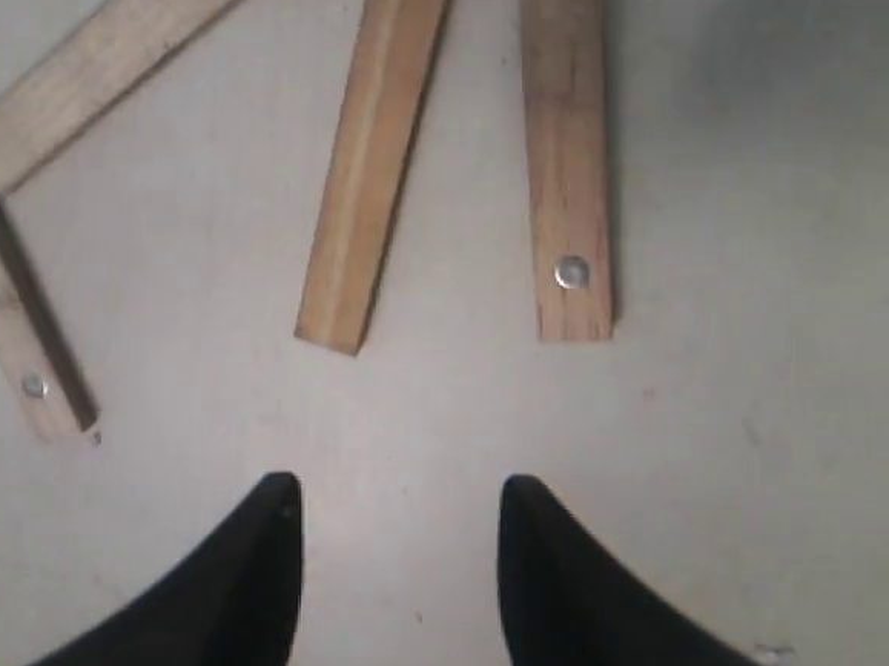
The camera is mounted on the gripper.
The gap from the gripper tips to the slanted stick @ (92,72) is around 14.4 cm.
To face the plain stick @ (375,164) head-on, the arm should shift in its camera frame up.
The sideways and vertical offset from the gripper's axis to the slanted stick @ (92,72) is 7.8 cm to the left and 6.5 cm up.
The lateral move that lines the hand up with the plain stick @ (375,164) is 0.6 cm to the left.
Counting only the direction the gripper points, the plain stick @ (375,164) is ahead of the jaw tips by 8.8 cm.
